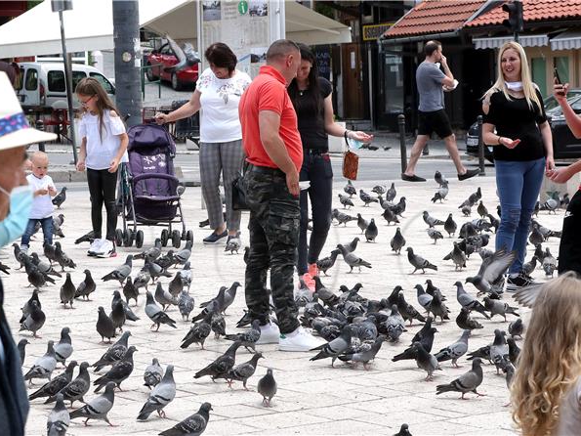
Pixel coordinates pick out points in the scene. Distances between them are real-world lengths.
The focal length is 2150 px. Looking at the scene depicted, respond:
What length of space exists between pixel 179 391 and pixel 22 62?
54.4 meters

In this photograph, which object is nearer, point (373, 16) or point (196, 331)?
point (196, 331)

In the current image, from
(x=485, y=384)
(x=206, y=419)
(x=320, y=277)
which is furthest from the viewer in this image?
(x=320, y=277)

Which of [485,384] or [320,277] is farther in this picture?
[320,277]

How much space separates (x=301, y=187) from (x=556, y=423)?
8.76m

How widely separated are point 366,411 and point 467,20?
158ft

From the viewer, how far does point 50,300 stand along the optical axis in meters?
18.2

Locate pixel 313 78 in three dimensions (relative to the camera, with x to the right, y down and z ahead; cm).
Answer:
(18, -108, 1671)

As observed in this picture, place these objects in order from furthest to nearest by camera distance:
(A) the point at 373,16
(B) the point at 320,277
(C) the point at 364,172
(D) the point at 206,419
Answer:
(A) the point at 373,16
(C) the point at 364,172
(B) the point at 320,277
(D) the point at 206,419

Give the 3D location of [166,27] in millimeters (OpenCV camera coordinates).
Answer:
(-2369, -3629, 41131)

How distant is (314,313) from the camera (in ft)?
51.6

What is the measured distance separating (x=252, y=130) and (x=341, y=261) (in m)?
8.55

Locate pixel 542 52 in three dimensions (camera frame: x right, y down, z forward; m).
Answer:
(6.74, -4.43, 57.77)

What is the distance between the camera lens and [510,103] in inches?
671

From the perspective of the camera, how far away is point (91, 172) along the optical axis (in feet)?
71.1

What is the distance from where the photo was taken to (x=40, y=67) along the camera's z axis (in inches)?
2450

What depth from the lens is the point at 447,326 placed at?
16.0 meters

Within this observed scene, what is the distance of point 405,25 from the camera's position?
63.1m

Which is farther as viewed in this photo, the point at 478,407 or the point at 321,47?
the point at 321,47

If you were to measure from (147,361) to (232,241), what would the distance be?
8405mm

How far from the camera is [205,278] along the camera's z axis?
19.9m

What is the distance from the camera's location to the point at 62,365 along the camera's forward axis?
13.6 metres

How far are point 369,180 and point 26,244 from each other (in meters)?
17.2
